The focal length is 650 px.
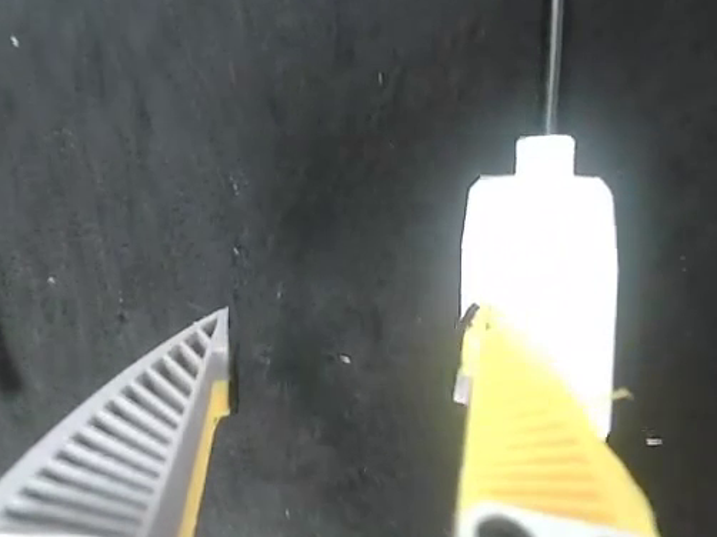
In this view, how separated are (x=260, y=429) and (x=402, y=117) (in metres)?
0.081

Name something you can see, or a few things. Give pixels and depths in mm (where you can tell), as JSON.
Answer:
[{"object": "white corded block", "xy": [537, 264], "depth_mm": 130}, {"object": "bench", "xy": [293, 77], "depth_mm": 135}, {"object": "thin black cord", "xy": [556, 6]}]

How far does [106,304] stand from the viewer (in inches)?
5.80

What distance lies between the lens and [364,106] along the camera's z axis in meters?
0.138

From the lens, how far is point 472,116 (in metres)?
0.141

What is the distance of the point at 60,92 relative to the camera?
13.2 cm

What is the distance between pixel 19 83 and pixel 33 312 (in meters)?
0.052

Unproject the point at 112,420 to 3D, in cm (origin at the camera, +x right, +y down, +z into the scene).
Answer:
(-3.6, 2.2, 9.5)

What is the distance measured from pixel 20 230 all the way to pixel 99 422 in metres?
0.067

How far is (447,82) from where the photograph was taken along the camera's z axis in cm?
13.8

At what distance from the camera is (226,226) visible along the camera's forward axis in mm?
144

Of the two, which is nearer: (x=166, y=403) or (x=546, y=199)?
(x=166, y=403)

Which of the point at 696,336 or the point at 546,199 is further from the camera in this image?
the point at 696,336

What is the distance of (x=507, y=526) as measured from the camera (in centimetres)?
7.9

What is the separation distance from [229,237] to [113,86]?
0.133 ft

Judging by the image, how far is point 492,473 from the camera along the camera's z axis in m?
0.090

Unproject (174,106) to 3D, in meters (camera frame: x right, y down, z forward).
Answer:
(-0.039, -0.035, 0.135)

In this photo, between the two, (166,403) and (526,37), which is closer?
(166,403)
